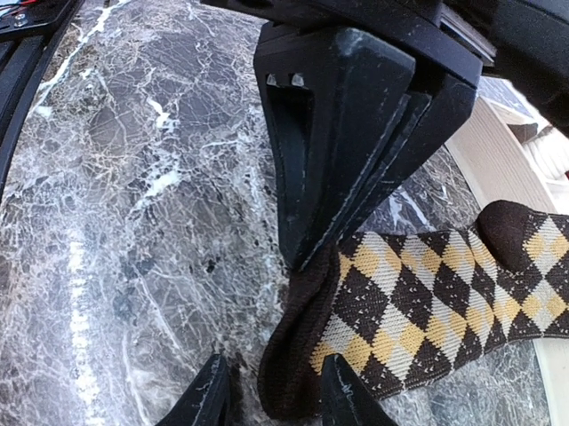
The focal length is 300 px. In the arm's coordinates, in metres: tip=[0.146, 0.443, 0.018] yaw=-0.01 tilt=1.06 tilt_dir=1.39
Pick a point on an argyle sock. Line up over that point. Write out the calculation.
Argyle sock: pixel (412, 306)
Spot straight below the gripper: (276, 368)
Offset right in the picture ≈ 0.064 m
Offset up in the picture ≈ 0.025 m
Picture right, in the arm's axes = (cos(yaw), sin(yaw)) = (cos(-0.01), sin(-0.01)) = (1.000, -0.010)
Picture up, in the arm's axes = (-sin(yaw), cos(yaw)) = (0.010, 1.000)
Move = offset right × picture right + offset up × picture up = 0.064 × (1.000, -0.010) + 0.025 × (0.010, 1.000) = (0.064, 0.024) m
New position = tip + move = (0.146, 0.443) + (0.064, 0.024) = (0.210, 0.467) m
Length of the move = √(0.064² + 0.024²) = 0.068 m
Lined up to begin with (within 0.02 m)? 0.068 ≥ 0.02, so no
